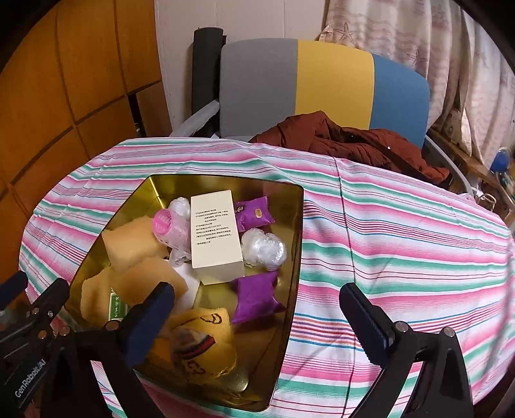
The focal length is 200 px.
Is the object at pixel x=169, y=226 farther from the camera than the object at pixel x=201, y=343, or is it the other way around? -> The object at pixel x=169, y=226
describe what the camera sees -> A gold-coloured bin of assorted small items sits on a cloth-covered table, with black gripper fingers in the foreground and a chair behind.
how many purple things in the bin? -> Two
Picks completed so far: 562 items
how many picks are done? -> 562 items
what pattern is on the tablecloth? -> It has stripes in pink, green, white and dark tones.
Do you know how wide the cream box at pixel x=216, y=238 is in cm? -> 5.0cm
